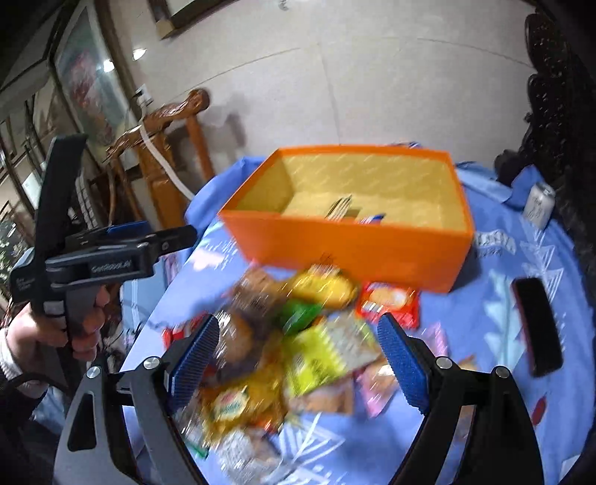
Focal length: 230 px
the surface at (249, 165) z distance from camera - 0.596 m
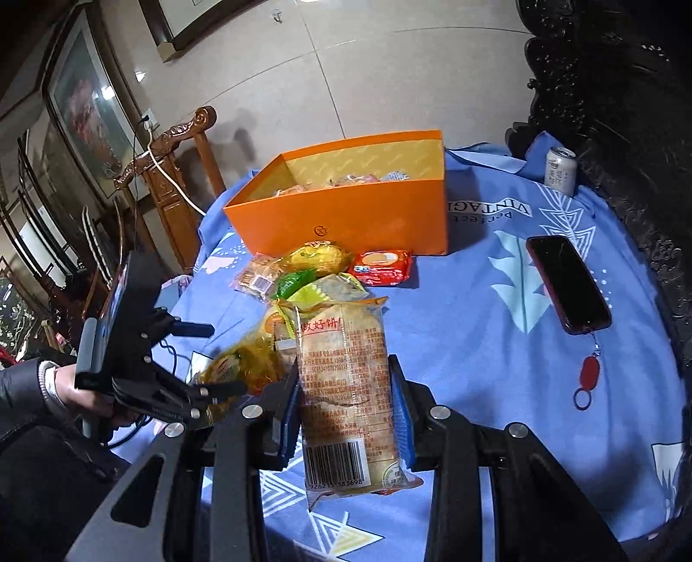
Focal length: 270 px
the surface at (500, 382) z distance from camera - 0.212 m
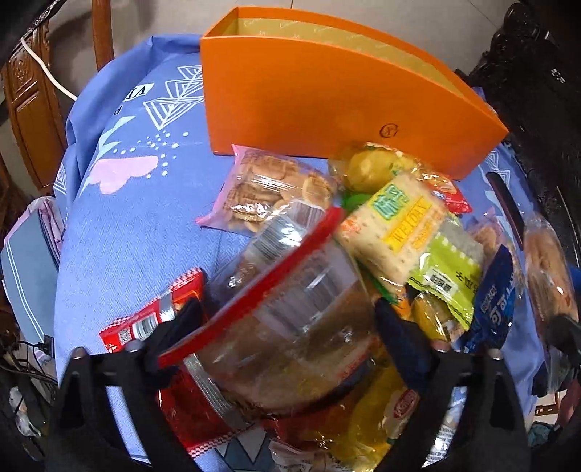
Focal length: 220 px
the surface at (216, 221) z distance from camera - 0.154 m
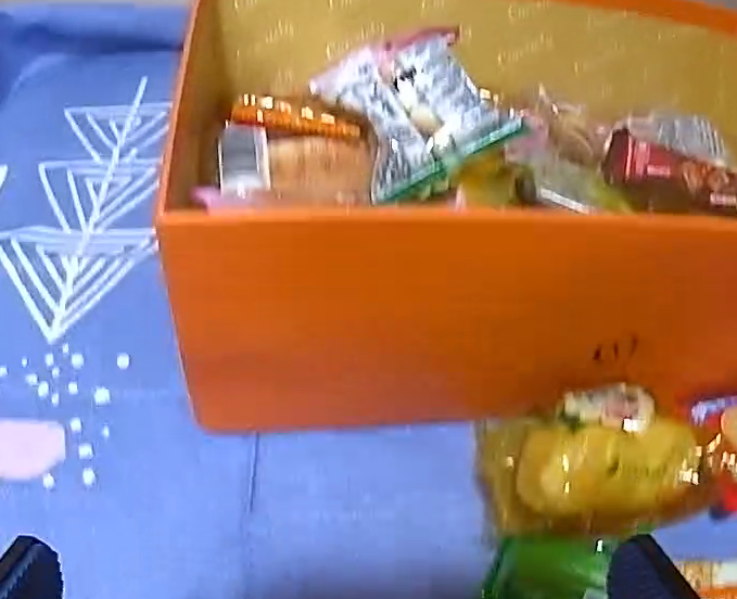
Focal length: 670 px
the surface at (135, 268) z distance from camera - 0.315 m
